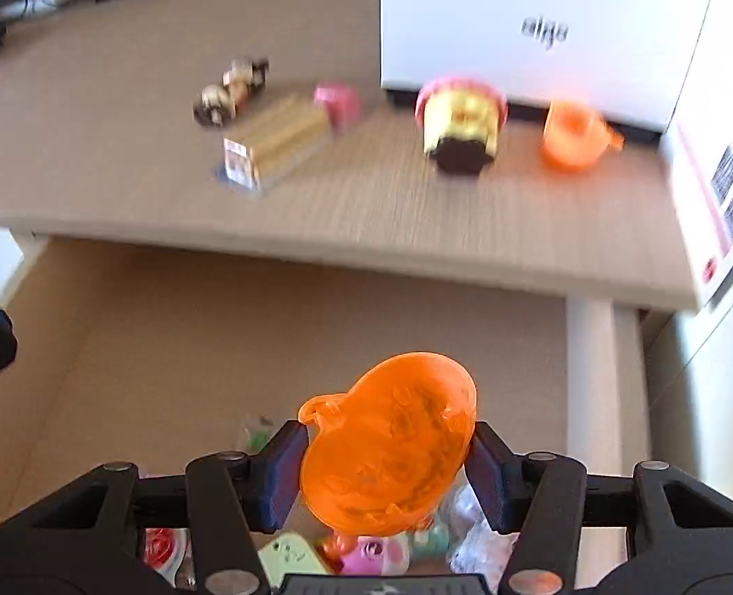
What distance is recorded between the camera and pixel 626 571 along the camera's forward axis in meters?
0.05

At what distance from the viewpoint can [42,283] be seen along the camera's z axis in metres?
0.30

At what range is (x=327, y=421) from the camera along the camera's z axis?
4.70 inches

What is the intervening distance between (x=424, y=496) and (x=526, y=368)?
0.22m

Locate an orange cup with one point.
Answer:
(576, 136)

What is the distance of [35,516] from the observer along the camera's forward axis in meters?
0.07

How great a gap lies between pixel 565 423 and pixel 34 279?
14.12 inches

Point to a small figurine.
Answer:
[231, 91]

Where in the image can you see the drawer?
(158, 328)

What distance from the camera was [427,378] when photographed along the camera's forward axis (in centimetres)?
12.0

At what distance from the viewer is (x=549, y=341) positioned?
1.059 ft

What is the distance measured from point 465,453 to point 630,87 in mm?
237

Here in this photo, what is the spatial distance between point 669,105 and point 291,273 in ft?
0.90

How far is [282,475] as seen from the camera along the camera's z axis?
98 mm

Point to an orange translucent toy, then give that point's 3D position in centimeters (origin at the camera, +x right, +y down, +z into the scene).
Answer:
(393, 445), at (0.6, 3.5, 11.7)

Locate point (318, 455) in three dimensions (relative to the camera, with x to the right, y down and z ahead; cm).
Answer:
(-1.2, 3.7, 11.7)

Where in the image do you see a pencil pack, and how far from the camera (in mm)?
[283,139], 261 mm

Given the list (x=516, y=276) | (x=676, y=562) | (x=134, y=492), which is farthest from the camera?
(x=516, y=276)

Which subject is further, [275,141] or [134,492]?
[275,141]

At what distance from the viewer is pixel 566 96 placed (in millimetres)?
269

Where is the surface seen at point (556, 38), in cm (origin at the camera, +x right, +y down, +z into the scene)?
(10.5, -14.6, 24.6)
